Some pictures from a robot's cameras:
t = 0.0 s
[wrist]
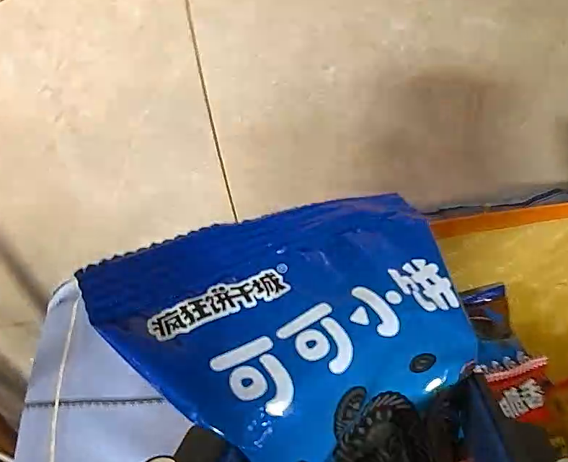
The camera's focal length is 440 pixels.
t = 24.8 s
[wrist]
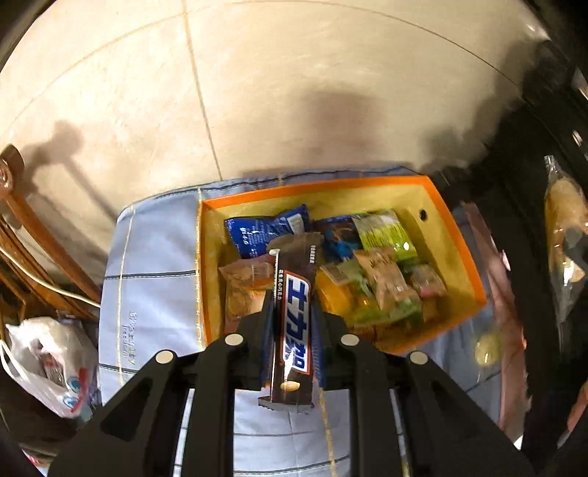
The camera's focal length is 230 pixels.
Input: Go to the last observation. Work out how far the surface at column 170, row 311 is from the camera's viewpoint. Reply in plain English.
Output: Around 11.2 inches.
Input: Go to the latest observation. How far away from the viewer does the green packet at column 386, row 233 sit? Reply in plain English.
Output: Close to 11.8 inches.
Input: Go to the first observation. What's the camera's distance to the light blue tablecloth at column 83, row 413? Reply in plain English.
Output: Around 14.4 inches.
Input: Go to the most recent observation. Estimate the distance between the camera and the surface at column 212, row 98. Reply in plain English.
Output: The surface at column 212, row 98 sits about 9.9 inches away.
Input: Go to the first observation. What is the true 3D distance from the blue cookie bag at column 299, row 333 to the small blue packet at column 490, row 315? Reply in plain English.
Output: Close to 12.1 inches.
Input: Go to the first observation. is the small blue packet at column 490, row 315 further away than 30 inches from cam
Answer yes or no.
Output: No
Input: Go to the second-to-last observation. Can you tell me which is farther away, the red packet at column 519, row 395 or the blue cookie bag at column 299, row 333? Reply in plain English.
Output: That would be the red packet.
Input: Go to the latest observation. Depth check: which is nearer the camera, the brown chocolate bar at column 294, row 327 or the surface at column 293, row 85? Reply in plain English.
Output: The brown chocolate bar at column 294, row 327 is nearer the lens.
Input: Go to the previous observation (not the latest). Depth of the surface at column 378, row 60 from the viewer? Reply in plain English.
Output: 13.2 inches.
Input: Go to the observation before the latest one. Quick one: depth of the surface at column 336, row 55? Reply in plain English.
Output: Looks like 13.1 inches.
